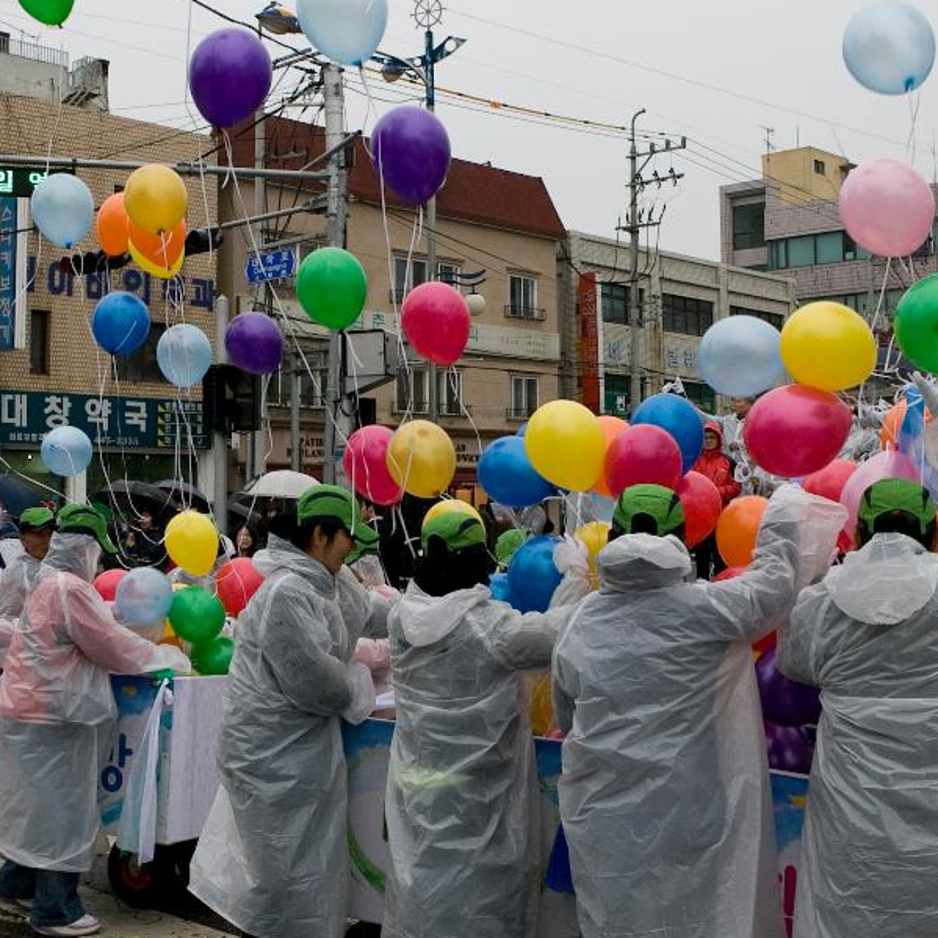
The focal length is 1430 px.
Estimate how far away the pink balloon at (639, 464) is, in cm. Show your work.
Edge pixels: (604, 463), (683, 463)
Physical size ≈ 29.2 cm
Size in the image = 683 - 604 = 79 px
Distance from the camera = focal length × physical size / size in the image = 1430 × 29.2 / 79 = 528.6 cm
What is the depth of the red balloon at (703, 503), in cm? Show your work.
Edge pixels: (694, 469), (705, 540)
Physical size ≈ 27.3 cm
Size in the image = √((705 - 694)² + (540 - 469)²) = 72 px
Distance from the camera = focal length × physical size / size in the image = 1430 × 27.3 / 72 = 542.2 cm
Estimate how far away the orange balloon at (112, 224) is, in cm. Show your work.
Edge pixels: (111, 194), (116, 256)
Physical size ≈ 38.6 cm
Size in the image = √((116 - 111)² + (256 - 194)²) = 62 px
Distance from the camera = focal length × physical size / size in the image = 1430 × 38.6 / 62 = 890.3 cm
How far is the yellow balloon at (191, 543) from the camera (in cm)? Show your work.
Edge pixels: (191, 509), (191, 577)
Physical size ≈ 33.3 cm
Size in the image = 577 - 509 = 68 px
Distance from the camera = focal length × physical size / size in the image = 1430 × 33.3 / 68 = 700.3 cm
